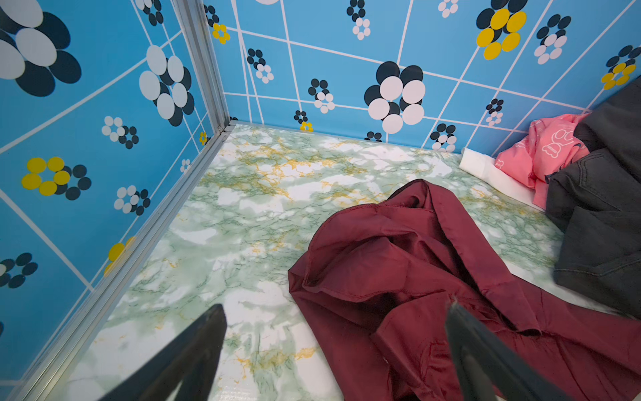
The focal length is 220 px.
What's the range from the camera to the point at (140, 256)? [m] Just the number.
0.352
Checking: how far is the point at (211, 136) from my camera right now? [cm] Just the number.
60.3
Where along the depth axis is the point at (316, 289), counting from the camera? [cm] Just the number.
27.6
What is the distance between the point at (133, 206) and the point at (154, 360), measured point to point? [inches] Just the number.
17.6
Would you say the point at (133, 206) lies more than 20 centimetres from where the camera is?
Yes.
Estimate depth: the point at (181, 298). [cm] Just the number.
31.2
